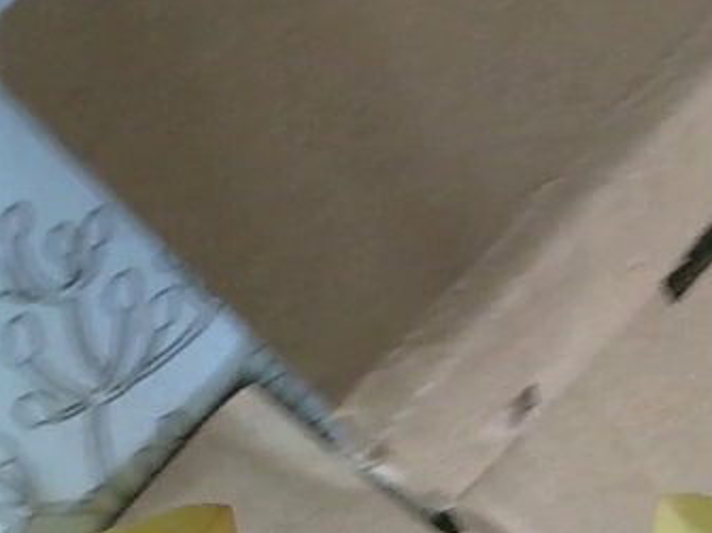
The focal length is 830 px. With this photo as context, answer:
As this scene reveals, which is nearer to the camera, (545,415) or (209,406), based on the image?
(209,406)

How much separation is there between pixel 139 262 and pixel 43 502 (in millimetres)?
30

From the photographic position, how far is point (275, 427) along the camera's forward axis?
0.112m

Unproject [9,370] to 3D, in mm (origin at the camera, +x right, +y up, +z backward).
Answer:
(-36, -11, -91)

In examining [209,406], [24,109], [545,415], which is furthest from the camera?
[545,415]

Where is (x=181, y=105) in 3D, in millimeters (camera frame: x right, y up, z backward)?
(-17, 16, -83)

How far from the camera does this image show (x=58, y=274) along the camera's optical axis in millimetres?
89

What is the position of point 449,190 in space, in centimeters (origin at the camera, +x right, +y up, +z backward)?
(1.0, 0.8, -9.1)

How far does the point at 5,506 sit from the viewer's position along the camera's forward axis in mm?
96

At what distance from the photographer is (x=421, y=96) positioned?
89 mm

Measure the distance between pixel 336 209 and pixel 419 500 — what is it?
0.059 m

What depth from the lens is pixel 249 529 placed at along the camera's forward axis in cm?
11.6

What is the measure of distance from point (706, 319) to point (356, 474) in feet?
0.257

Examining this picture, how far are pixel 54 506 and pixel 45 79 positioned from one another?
0.163 feet

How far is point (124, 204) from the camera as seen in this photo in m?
0.083

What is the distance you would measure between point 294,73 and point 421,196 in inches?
0.74

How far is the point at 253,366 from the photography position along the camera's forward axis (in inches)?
4.18

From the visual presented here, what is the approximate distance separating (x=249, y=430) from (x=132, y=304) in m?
0.025

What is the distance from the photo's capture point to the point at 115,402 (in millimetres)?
98

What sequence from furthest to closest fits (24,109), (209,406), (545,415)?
(545,415) > (209,406) > (24,109)

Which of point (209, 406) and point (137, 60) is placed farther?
point (209, 406)

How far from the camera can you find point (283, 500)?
0.117m
